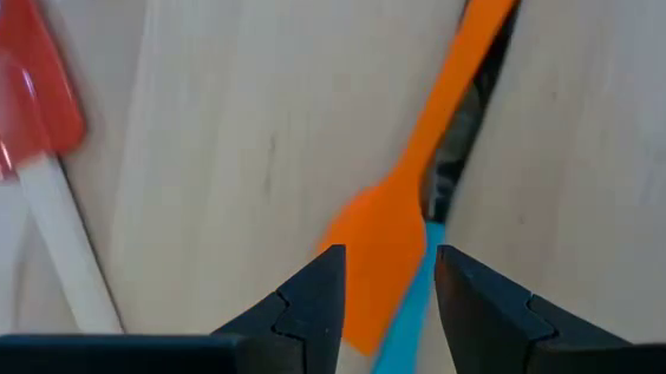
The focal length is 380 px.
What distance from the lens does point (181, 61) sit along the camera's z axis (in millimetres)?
175

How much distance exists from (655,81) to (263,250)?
0.16 meters

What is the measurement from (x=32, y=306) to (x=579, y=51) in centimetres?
27.2

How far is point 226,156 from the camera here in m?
0.17

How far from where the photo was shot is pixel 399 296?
0.14 metres

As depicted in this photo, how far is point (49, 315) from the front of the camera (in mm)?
197

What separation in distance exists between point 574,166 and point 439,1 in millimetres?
80

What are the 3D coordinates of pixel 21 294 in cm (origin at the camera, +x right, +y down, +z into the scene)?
(-15.8, 5.5, 20.1)

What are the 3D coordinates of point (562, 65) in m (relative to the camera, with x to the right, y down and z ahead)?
(0.083, -0.044, 0.133)

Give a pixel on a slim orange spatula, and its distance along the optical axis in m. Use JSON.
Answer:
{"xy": [379, 256], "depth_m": 0.146}

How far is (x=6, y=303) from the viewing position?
20.4 cm

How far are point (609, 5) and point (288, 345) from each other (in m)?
0.15

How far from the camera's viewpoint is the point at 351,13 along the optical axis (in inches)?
6.08

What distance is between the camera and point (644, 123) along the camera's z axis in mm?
126

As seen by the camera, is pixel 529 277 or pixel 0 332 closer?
pixel 529 277

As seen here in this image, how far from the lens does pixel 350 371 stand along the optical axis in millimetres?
155

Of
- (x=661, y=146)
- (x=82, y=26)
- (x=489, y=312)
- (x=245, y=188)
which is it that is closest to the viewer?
(x=489, y=312)

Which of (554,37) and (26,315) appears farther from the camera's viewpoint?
(26,315)
